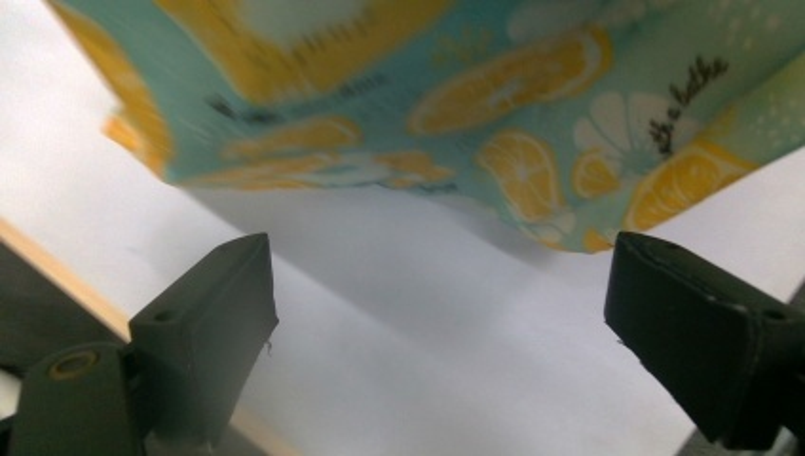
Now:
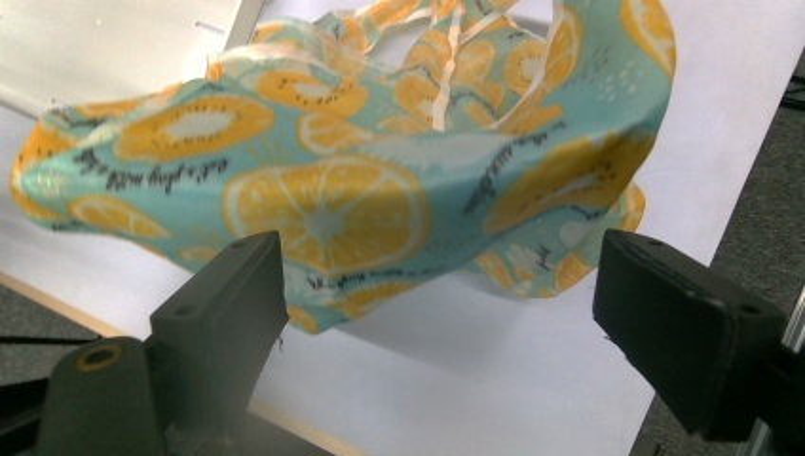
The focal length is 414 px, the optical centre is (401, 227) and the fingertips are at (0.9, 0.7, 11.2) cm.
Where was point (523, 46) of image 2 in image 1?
out of view
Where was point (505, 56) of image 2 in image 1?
out of view
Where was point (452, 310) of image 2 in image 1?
[438, 257]
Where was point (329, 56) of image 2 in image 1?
out of view
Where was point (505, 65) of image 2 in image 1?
out of view
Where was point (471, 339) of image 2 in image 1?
[461, 308]
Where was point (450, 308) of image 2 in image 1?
[438, 254]
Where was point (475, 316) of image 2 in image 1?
[468, 271]
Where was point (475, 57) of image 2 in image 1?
out of view
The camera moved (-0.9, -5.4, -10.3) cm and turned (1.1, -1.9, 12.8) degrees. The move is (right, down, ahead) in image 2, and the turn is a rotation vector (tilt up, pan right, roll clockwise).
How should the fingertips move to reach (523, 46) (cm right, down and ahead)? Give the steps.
In image 1: out of view, so can't triangulate
Depth ≈ 31.4 cm
Right of the camera = (x - centre x) * depth / focal length = (523 - 401) * 31.4 / 414 = 9.3 cm
Down from the camera = (y - centre y) * depth / focal length = (46 - 227) * 31.4 / 414 = -13.7 cm
Offset = (right, down, depth) - fingertips = (9.3, -13.7, 31.4) - (0.9, 0.7, 11.2) = (8.4, -14.4, 20.2) cm
Between the fingers? no
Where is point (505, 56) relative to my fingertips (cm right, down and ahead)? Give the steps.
In image 1: out of view, so can't triangulate
Depth ≈ 31.5 cm
Right of the camera = (x - centre x) * depth / focal length = (505 - 401) * 31.5 / 414 = 7.9 cm
Down from the camera = (y - centre y) * depth / focal length = (56 - 227) * 31.5 / 414 = -13.0 cm
Offset = (right, down, depth) - fingertips = (7.9, -13.0, 31.5) - (0.9, 0.7, 11.2) = (7.0, -13.7, 20.3) cm
Between the fingers? no
